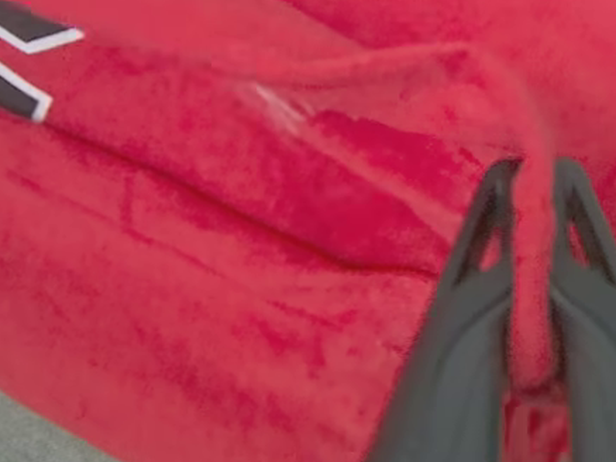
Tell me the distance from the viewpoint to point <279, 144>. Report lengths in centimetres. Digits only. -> 16.4
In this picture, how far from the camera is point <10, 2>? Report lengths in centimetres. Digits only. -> 18.6
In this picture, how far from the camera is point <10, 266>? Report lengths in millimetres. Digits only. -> 190
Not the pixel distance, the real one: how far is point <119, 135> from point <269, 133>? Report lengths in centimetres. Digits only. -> 3.8
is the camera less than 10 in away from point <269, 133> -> yes
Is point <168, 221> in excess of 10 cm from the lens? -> yes
